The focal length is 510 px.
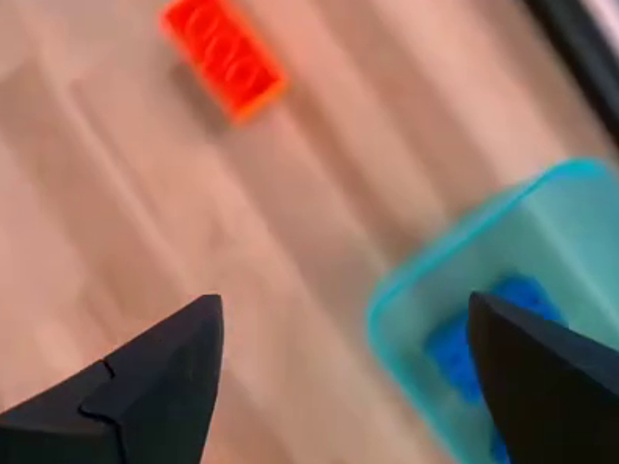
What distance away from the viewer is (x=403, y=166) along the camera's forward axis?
28.4 centimetres

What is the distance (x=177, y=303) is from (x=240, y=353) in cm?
4.4

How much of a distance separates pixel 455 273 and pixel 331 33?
0.492 ft

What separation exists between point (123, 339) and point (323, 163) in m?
0.14

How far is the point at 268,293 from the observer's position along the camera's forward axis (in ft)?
0.92

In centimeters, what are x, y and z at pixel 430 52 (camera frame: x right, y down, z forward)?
(6.7, -10.0, 28.4)

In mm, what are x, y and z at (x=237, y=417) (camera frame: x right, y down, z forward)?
(-40, 102, 279)

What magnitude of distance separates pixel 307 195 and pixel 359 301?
0.215 feet

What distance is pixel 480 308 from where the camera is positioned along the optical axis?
0.10 metres

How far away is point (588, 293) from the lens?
28.9cm

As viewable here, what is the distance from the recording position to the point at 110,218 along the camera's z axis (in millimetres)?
273

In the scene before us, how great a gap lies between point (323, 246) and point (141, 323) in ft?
0.35

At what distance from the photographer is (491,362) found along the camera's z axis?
0.311 ft

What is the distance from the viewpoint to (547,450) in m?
0.08

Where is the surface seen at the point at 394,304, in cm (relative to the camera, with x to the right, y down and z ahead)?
(4.7, 4.0, 28.3)

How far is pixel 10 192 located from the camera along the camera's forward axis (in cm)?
26.9

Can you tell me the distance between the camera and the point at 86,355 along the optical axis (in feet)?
0.90

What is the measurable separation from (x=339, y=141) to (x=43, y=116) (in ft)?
0.53
